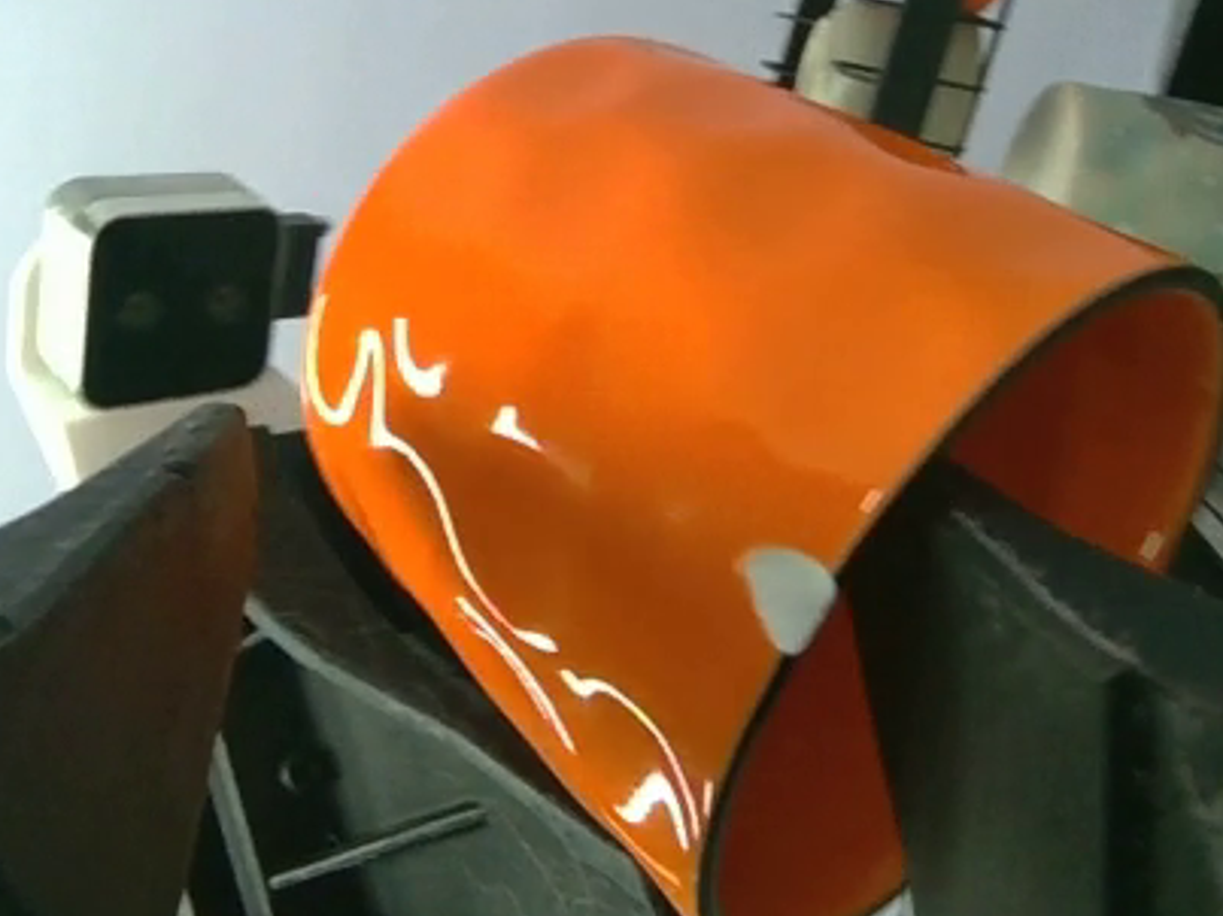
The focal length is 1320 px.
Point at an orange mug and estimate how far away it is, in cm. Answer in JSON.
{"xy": [687, 307], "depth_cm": 12.8}
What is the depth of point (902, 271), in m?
0.122
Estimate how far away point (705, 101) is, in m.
0.151
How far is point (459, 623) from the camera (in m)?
0.148
